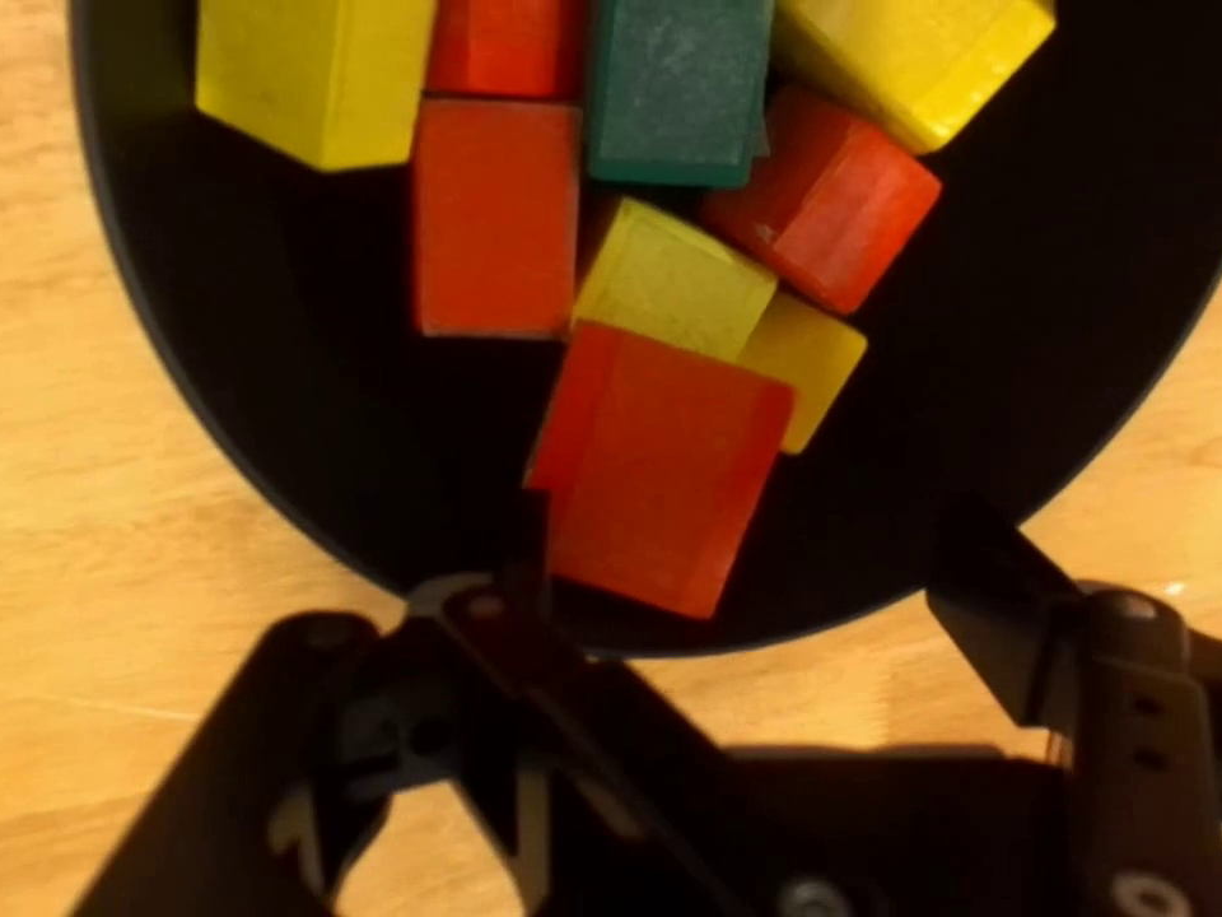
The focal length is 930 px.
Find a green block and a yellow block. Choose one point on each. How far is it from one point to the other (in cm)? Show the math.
Green block: pixel (681, 49), depth ≈ 14.5 cm
Yellow block: pixel (308, 61), depth ≈ 13.0 cm
Offset across the image ≈ 5.4 cm
Depth offset = 14.5 - 13.0 = 1.5 cm
Distance = sqrt(offset across the image^2 + depth offset^2) = sqrt(5.4^2 + 1.5^2) = 5.6 cm
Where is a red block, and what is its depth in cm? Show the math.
Pixel: (665, 428)
Opposite edges: (611, 590), (689, 352)
Apparent size = sqrt((689 - 611)^2 + (590 - 352)^2) = 250 px
Real size ≈ 4.4 cm
Distance = focal length * real size / apparent size = 930 * 4.4 / 250 = 16.4 cm
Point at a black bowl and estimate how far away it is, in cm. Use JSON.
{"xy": [1038, 301], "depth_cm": 17.6}
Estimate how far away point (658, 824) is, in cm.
7.6
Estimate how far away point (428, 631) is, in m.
0.121
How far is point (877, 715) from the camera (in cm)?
26.5
